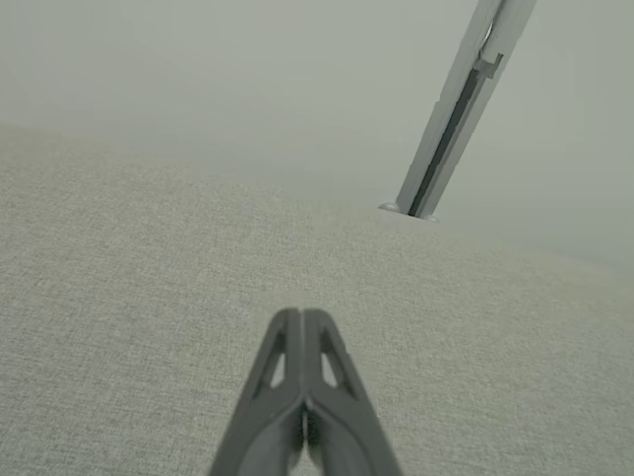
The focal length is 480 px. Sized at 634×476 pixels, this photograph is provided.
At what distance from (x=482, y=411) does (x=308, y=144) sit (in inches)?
23.48

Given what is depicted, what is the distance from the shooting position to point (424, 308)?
1.117ft

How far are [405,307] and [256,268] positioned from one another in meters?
0.107

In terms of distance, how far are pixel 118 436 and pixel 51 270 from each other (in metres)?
0.122

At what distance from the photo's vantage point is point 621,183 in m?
0.813

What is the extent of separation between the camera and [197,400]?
0.225 m

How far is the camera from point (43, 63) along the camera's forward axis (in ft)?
2.404

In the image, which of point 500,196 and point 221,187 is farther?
point 500,196

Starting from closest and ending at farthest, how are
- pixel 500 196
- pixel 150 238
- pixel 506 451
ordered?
1. pixel 506 451
2. pixel 150 238
3. pixel 500 196

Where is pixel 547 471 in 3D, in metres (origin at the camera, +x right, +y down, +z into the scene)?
(0.125, 0.125, 0.244)

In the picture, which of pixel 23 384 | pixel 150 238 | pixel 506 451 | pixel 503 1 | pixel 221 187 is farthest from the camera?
pixel 503 1

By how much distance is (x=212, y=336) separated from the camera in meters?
0.262

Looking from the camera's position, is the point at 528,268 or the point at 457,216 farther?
the point at 457,216

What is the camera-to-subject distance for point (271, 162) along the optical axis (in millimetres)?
813

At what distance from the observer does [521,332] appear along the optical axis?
34.8 cm

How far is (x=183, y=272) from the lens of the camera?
305 mm

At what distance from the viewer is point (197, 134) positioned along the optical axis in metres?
0.790

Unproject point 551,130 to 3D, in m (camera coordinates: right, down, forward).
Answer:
(0.371, -0.168, 0.775)

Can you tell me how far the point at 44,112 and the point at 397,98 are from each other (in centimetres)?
55.2

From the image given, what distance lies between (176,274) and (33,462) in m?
0.139

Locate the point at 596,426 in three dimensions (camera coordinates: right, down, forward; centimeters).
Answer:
(17.3, 11.6, 28.3)

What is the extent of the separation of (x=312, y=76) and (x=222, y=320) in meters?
0.555

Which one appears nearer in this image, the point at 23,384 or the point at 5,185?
the point at 23,384
